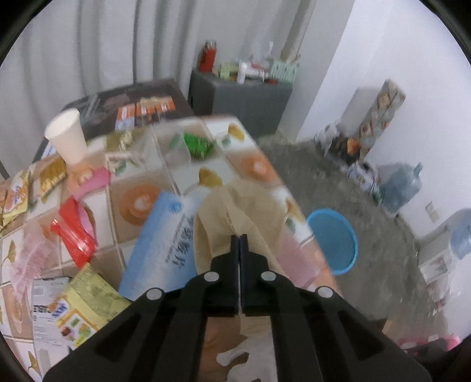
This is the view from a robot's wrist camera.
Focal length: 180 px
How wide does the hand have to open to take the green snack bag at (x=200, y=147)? Something like 4.3 centimeters.
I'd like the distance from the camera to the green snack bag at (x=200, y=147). Looks like 27.6 centimeters.
